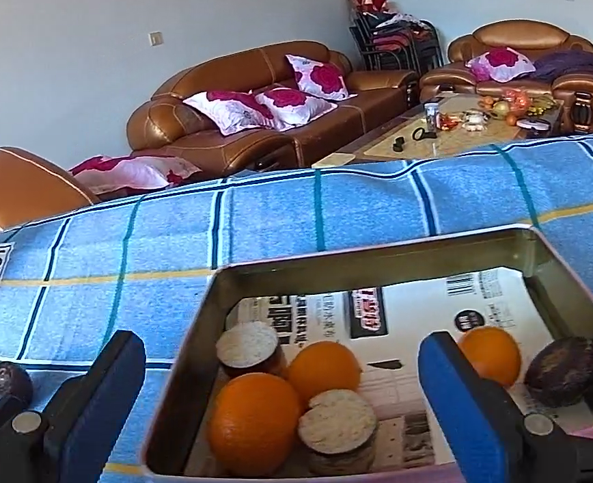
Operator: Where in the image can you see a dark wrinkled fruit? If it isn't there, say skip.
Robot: x=563, y=371
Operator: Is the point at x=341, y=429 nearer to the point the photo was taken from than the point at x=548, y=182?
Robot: Yes.
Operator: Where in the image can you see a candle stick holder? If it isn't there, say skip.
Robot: skip
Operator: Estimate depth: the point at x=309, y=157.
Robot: Roughly 2.192 meters.
